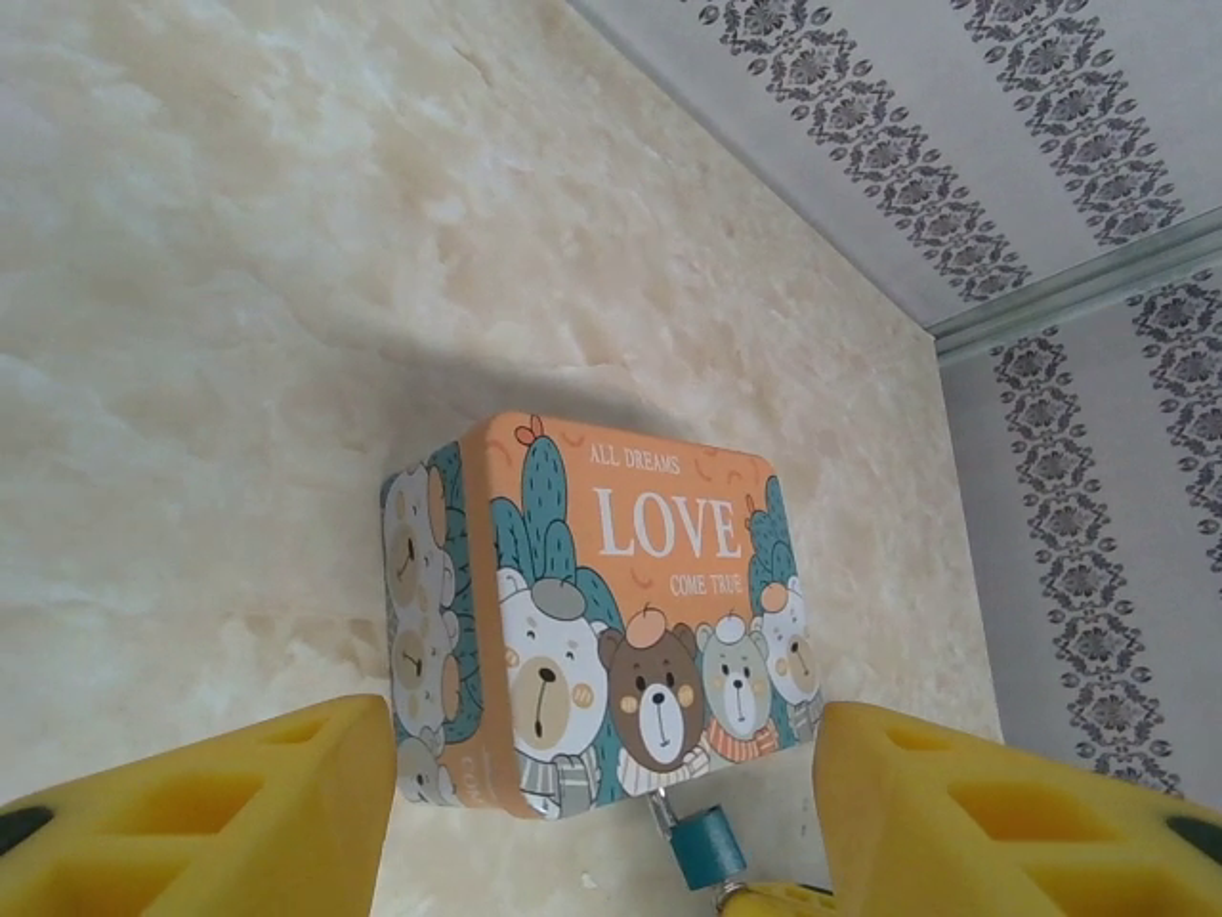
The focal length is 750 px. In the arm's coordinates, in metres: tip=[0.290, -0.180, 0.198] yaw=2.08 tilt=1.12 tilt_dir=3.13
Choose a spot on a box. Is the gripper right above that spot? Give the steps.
Box: pixel (611, 612)
Spot straight below the gripper: (135, 778)
Offset right in the image ~ 0.115 m
Offset up in the image ~ 0.056 m
Image right, in the arm's axes = (cos(yaw), sin(yaw)) = (cos(2.08), sin(2.08)) = (-0.487, 0.873)
Image up, in the arm's axes = (-sin(yaw), cos(yaw)) = (-0.873, -0.487)
Move = offset right * image right + offset up * image up = 0.115 * (-0.487, 0.873) + 0.056 * (-0.873, -0.487) = (-0.105, 0.073) m
Target = tip + move = (0.290, -0.180) + (-0.105, 0.073) = (0.185, -0.107) m
Distance to move = sqrt((-0.105)**2 + 0.073**2) = 0.128 m
Lined up (within 0.02 m)? 0.128 >= 0.02, so no
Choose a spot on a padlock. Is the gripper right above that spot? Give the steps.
Padlock: pixel (707, 841)
Spot straight below the gripper: (135, 778)
Offset right in the image ~ 0.206 m
Offset up in the image ~ -0.017 m
Image right, in the arm's axes = (cos(yaw), sin(yaw)) = (cos(2.08), sin(2.08)) = (-0.487, 0.873)
Image up, in the arm's axes = (-sin(yaw), cos(yaw)) = (-0.873, -0.487)
Move = offset right * image right + offset up * image up = 0.206 * (-0.487, 0.873) + (-0.017) * (-0.873, -0.487) = (-0.085, 0.188) m
Target = tip + move = (0.290, -0.180) + (-0.085, 0.188) = (0.205, 0.008) m
Distance to move = sqrt((-0.085)**2 + 0.188**2) = 0.206 m
Lined up (within 0.02 m)? 0.206 >= 0.02, so no
